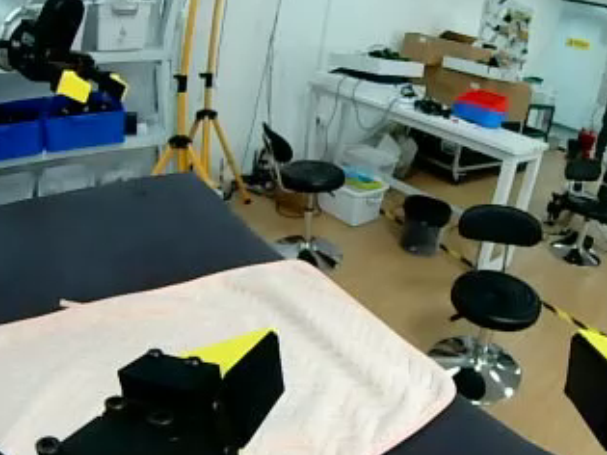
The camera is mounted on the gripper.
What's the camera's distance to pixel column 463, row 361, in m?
1.418 m

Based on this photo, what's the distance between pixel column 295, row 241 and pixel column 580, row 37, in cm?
504.6 cm

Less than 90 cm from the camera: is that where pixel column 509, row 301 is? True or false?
false

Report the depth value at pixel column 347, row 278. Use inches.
78.0 in

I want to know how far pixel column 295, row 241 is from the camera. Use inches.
87.3 in

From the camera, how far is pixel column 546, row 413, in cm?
114.9 cm

